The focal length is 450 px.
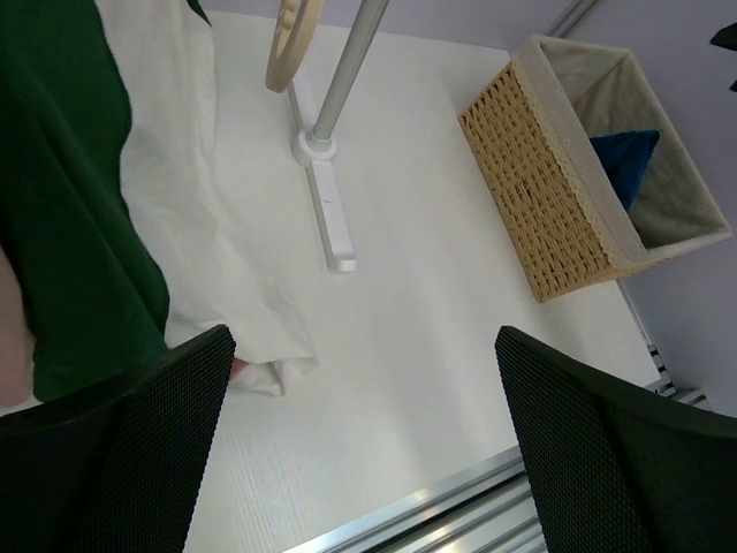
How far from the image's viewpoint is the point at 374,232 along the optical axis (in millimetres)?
617

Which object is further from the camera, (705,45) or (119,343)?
(705,45)

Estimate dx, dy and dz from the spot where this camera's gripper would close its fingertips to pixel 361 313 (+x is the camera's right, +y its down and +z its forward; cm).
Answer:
(-1.0, 2.2, 41.3)

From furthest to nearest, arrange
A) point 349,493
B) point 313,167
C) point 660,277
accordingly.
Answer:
point 660,277
point 313,167
point 349,493

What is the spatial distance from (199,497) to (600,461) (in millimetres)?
427

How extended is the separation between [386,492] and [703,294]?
63.6 cm

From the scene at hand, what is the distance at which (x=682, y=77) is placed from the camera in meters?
0.736

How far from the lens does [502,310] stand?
662mm

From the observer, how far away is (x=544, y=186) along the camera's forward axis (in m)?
0.652

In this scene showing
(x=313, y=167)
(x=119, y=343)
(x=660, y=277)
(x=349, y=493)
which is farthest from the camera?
(x=660, y=277)

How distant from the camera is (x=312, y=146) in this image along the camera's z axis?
1.939 ft

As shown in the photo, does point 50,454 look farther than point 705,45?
No

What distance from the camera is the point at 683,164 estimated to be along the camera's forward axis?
697 millimetres

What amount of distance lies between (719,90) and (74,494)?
3.032 feet

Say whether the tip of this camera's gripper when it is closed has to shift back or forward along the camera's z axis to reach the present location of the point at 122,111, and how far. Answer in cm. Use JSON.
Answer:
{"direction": "forward", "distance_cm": 5.8}

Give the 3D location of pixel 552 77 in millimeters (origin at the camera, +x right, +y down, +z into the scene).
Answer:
(249, -278, 609)

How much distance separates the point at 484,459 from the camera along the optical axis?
1.836 ft

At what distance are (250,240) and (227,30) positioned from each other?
1.095 ft

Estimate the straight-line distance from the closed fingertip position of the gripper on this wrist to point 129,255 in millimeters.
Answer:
151

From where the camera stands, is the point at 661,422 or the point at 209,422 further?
the point at 209,422

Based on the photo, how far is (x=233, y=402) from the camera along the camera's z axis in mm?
462

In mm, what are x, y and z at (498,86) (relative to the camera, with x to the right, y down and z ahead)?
(198, -301, 693)

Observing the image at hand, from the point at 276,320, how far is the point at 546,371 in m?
0.339

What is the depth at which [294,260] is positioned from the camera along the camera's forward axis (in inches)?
21.63

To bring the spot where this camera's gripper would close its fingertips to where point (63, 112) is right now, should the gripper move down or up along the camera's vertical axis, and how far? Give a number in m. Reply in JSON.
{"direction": "up", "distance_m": 0.081}

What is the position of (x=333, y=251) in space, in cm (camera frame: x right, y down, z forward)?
(-4.5, -3.6, 55.6)

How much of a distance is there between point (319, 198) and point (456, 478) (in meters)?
0.384
